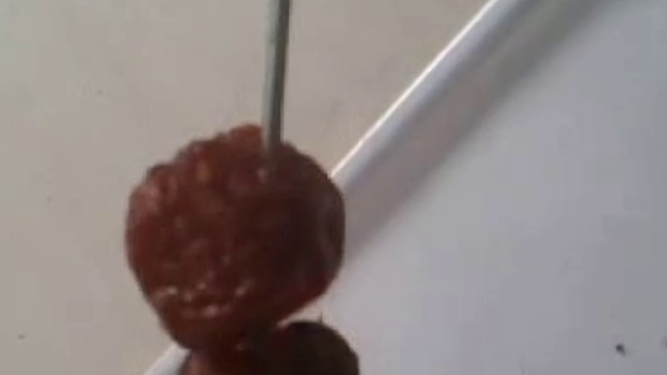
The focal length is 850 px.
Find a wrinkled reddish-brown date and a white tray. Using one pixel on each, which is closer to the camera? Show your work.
Wrinkled reddish-brown date: at (235, 229), depth ≈ 10.1 cm
White tray: at (587, 189), depth ≈ 21.7 cm
Comparison: 10.1 < 21.7
Answer: wrinkled reddish-brown date
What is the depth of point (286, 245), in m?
0.102
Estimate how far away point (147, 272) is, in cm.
10.6
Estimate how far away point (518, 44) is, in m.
0.220
